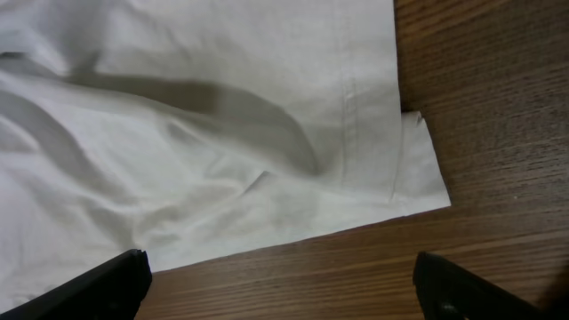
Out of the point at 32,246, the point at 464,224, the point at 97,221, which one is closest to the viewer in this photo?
the point at 464,224

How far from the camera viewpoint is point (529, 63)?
0.12m

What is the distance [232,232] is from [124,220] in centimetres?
8.3

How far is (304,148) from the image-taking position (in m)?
0.16

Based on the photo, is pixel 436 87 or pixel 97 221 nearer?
pixel 436 87

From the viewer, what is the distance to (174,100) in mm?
164

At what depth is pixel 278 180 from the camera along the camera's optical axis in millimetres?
172

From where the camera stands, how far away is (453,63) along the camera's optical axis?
0.428 feet

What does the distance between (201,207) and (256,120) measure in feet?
0.24

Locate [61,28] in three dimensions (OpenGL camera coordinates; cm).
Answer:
(-12.2, 7.2, -15.9)

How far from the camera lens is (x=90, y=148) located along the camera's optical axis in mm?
189

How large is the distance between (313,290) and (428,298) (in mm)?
128

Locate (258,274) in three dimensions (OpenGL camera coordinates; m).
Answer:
(-0.017, -0.083, -0.207)

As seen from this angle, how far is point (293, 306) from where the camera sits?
21.4cm

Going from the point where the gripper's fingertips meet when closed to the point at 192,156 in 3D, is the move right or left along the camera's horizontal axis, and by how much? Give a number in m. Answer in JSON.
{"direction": "left", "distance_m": 0.055}

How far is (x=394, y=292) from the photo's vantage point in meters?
0.19

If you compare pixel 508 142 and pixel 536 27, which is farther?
pixel 508 142

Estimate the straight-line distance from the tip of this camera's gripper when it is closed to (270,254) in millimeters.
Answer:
107

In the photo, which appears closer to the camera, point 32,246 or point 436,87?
point 436,87

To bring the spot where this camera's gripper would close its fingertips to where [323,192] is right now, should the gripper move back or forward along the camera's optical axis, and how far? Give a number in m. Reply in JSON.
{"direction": "forward", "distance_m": 0.075}

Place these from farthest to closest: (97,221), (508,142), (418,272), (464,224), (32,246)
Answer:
(32,246)
(97,221)
(464,224)
(508,142)
(418,272)

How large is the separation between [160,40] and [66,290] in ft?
0.42

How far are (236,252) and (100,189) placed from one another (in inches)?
4.19

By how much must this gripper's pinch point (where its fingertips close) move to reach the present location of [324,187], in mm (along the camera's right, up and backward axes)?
(25, 19, -73)

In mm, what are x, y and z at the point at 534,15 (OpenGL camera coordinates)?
(104, 59, -118)

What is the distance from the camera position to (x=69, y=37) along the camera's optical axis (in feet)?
0.53

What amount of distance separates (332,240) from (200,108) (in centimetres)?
11.4
